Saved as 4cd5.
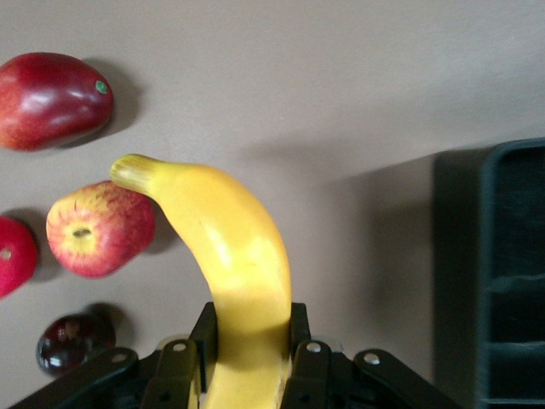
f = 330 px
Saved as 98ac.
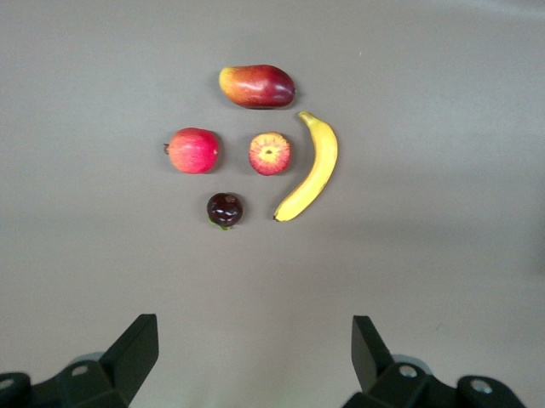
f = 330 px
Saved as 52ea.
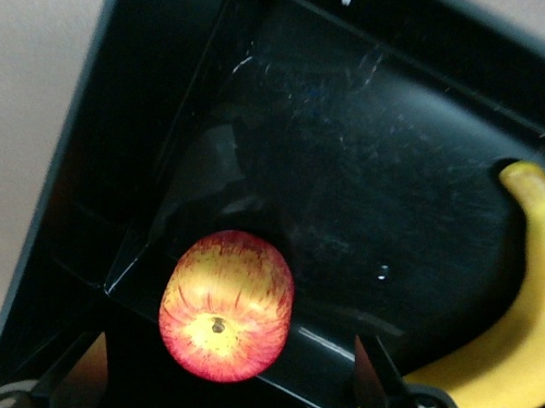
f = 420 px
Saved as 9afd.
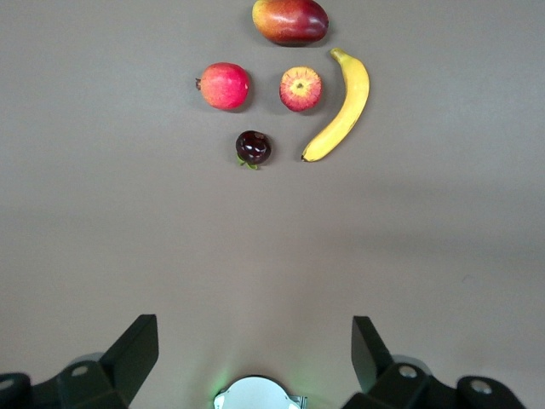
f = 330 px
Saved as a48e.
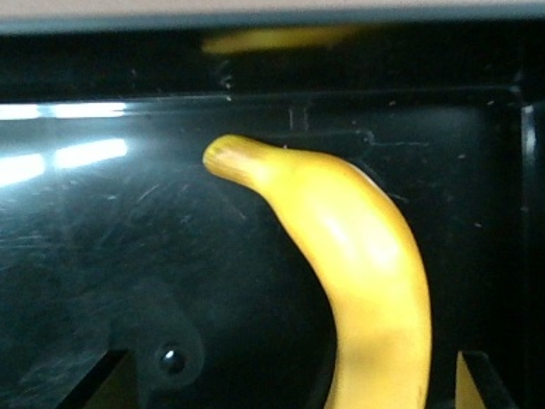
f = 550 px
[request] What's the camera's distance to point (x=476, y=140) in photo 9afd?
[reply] It's 57.0 cm away.
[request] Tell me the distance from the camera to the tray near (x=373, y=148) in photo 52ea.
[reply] The depth is 23.4 cm.
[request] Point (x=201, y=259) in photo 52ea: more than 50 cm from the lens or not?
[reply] nope
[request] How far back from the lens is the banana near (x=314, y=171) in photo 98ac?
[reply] I'd say 54.8 cm.
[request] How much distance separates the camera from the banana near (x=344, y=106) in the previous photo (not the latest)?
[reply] The banana near (x=344, y=106) in the previous photo (not the latest) sits about 54.0 cm away.
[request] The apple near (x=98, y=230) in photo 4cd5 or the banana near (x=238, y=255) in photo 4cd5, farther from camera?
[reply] The apple sits farther back.
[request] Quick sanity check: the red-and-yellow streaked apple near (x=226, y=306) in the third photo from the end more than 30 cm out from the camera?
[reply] nope
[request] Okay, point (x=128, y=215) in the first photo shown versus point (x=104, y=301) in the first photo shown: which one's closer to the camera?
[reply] I'd say point (x=128, y=215) in the first photo shown.
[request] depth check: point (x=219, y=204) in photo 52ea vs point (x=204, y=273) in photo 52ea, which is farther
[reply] point (x=219, y=204) in photo 52ea
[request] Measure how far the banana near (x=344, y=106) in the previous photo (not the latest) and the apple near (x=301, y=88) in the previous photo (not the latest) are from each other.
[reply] roughly 8.1 cm
